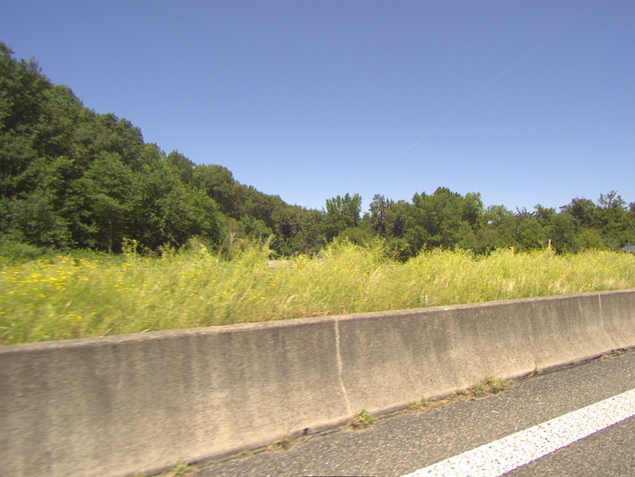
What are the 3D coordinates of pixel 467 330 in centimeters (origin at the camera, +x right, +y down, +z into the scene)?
(161, 95, 410)

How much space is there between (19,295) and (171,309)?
107 cm

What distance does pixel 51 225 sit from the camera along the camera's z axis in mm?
32145

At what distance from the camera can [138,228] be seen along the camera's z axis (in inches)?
1951

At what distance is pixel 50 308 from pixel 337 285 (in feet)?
8.04

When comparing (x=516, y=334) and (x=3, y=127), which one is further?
(x=3, y=127)

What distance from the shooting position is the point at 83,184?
43.9 meters

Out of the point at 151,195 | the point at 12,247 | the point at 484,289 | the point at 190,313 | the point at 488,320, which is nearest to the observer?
the point at 190,313

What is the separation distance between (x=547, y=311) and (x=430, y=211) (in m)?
50.9

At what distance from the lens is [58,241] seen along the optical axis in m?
32.4

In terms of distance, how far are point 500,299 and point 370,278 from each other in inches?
61.4

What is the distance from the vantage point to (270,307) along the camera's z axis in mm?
3409

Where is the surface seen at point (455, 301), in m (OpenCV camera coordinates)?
(1.54, 0.67, 4.26)

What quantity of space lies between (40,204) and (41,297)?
34.7 metres

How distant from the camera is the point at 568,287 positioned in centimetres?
571

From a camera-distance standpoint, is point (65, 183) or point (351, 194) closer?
point (65, 183)

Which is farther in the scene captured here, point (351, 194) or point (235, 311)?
point (351, 194)

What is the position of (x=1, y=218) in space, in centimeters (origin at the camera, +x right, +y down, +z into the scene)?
(-2443, -148, 3175)

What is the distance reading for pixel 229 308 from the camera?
10.7 ft

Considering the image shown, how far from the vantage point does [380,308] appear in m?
3.72

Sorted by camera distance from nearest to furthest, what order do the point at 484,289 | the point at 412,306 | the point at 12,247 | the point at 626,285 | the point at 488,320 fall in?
1. the point at 412,306
2. the point at 488,320
3. the point at 484,289
4. the point at 626,285
5. the point at 12,247

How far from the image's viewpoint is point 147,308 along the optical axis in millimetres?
3265

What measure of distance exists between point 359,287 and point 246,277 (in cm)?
139
